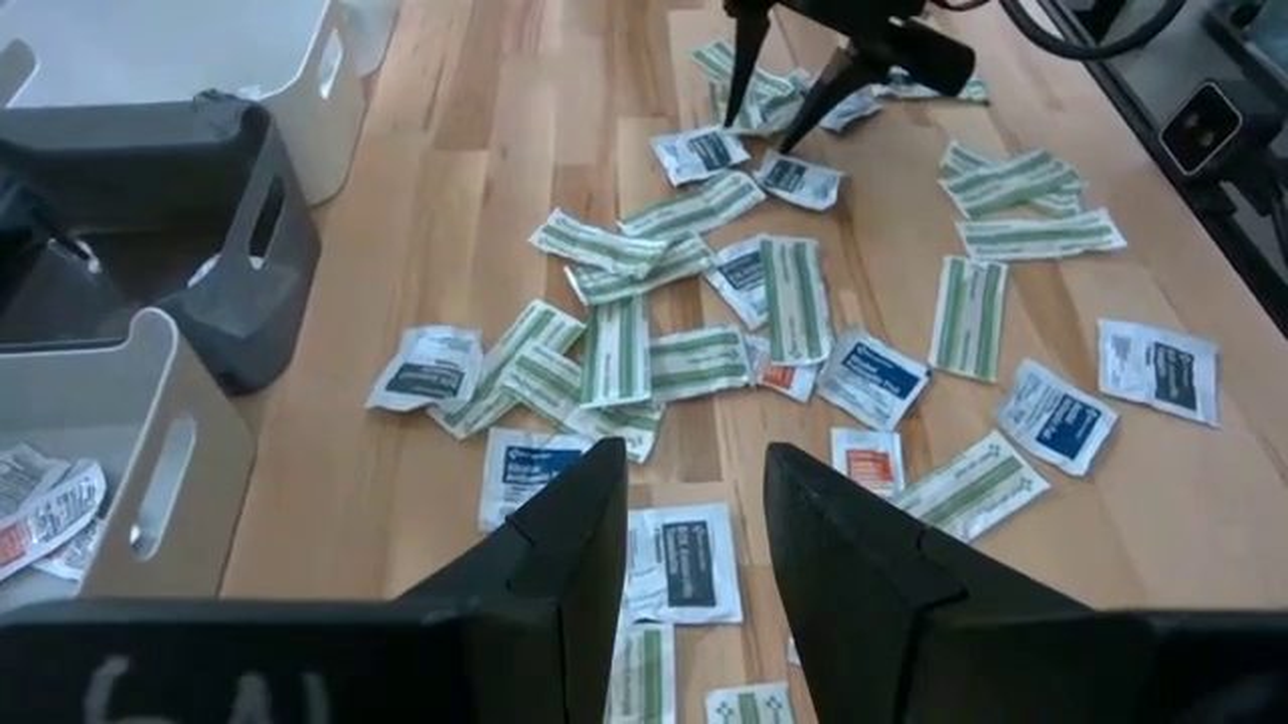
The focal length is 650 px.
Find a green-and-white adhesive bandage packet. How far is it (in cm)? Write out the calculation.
Position in the image: (962, 499)
Edges: (949, 463), (992, 526)
Size in pixels = √((992 - 949)² + (526 - 463)²) = 76 px
Real size ≈ 3.3 cm
Distance from the camera = focal length · real size / size in pixels = 650 · 3.3 / 76 = 28.2 cm
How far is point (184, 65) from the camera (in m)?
0.445
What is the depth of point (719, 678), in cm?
25.6
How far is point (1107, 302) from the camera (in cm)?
36.2
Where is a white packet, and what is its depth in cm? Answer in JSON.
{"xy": [1053, 419], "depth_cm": 32.0}
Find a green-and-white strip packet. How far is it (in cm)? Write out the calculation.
Position in the image: (973, 280)
Edges: (937, 314), (1001, 322)
Size in pixels = √((1001 - 937)² + (322 - 314)²) = 64 px
Real size ≈ 3.4 cm
Distance from the camera = focal length · real size / size in pixels = 650 · 3.4 / 64 = 34.5 cm
